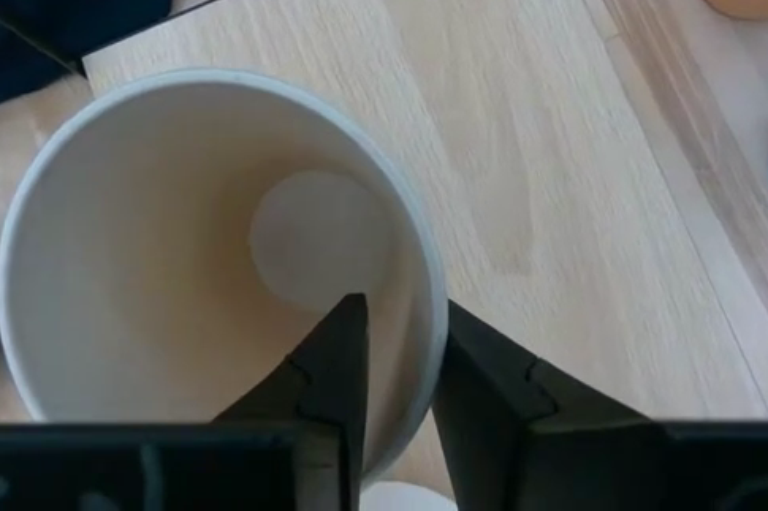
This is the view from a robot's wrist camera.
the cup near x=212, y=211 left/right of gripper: Left
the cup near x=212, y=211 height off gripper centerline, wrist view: Up by 1.1 centimetres
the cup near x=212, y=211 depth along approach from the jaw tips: 4.2 centimetres
